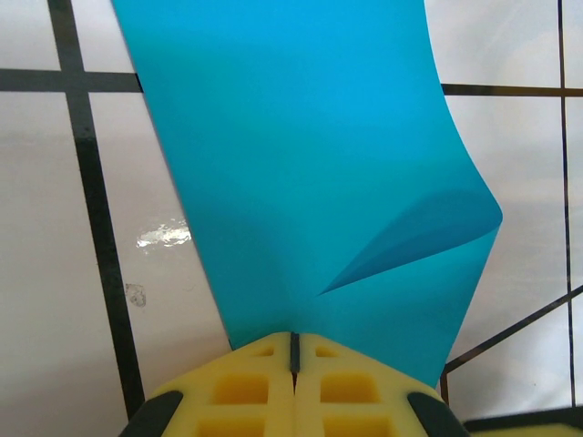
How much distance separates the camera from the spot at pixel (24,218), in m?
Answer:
0.066 metres
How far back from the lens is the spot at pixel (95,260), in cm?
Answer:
7.2 centimetres
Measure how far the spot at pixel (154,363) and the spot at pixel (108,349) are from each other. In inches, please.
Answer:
0.4 inches
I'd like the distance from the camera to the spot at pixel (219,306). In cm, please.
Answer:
8.6 centimetres
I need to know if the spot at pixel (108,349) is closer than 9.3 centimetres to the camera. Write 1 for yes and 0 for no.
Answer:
1
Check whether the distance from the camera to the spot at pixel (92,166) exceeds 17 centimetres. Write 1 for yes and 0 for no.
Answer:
0
